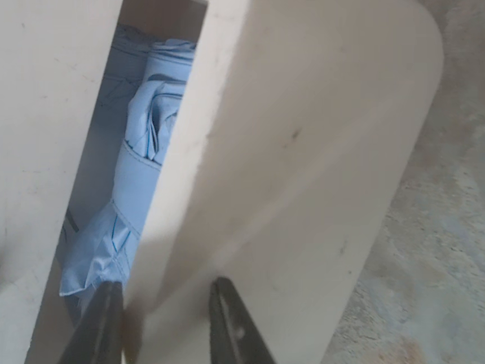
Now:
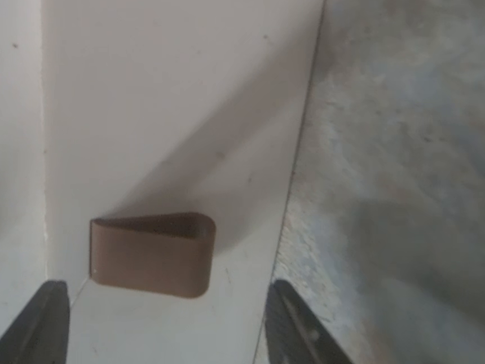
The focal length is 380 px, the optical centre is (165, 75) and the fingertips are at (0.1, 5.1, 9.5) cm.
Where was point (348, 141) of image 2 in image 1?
[399, 240]
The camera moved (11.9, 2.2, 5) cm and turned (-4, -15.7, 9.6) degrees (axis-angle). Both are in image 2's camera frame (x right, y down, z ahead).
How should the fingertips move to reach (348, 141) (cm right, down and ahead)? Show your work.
In image 1: (399, 240)
Lens distortion: small
With the camera's turn undone = (399, 240) rotated by (4, 15.7, -9.6) degrees = (598, 188)
Shift in x = 598 - 348 = 250 px
Pixels from centre = 598 - 165 = 433 px
Depth = (focal length * move right - pixels from centre * move ahead) / shift = (380 * 11.9 - 433 * 5) / 250 = (4522 - 2165) / 250 = 2357 / 250 = 9.4 cm
Right of the camera = (x - centre x) * depth / focal length = (348 - 165) * 9.4 / 380 = 4.5 cm
Down from the camera = (y - centre y) * depth / focal length = (141 - 75) * 9.4 / 380 = 1.6 cm
Offset = (right, down, depth) - fingertips = (4.5, 1.6, 9.4) - (0.1, 5.1, 9.5) = (4.4, -3.5, -0.1) cm
Between the fingers? no
